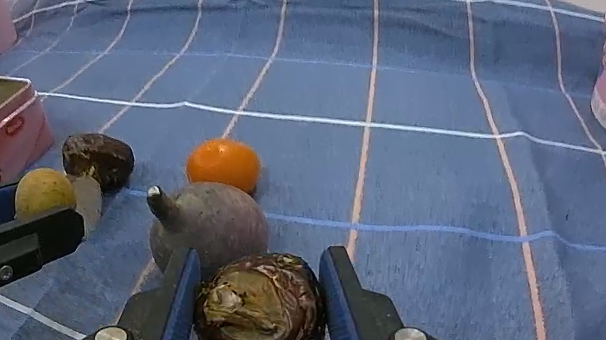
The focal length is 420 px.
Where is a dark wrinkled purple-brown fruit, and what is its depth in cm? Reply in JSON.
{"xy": [260, 315], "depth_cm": 9.8}
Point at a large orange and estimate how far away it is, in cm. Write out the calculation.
Location: (226, 161)
Opposite edges: (189, 156), (259, 170)
Size in the image = √((259 - 189)² + (170 - 156)²) = 71 px
Real size ≈ 3.7 cm
Depth = focal length · real size / size in the image = 420 · 3.7 / 71 = 21.9 cm
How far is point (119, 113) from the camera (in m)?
0.304
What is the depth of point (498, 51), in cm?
32.4
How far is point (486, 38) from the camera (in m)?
0.328
